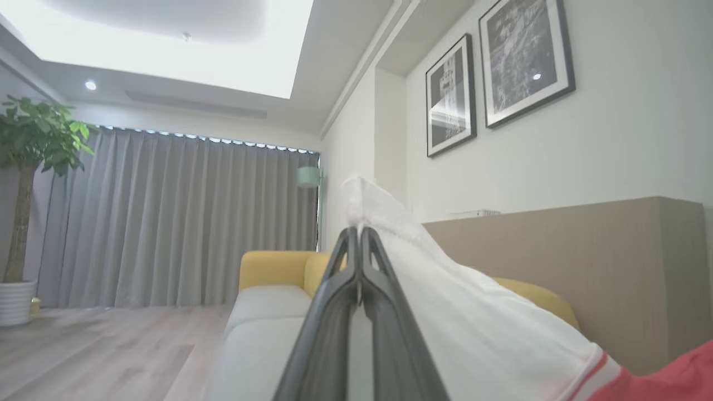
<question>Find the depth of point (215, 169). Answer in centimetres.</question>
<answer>349.1 cm</answer>
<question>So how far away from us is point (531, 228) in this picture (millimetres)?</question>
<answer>854 mm</answer>
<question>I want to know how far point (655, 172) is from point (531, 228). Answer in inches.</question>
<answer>14.7 in</answer>
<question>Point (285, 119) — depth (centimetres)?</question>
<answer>360.0 cm</answer>
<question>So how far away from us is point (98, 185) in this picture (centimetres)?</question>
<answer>302.0 cm</answer>
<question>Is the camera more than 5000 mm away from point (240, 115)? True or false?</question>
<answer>False</answer>
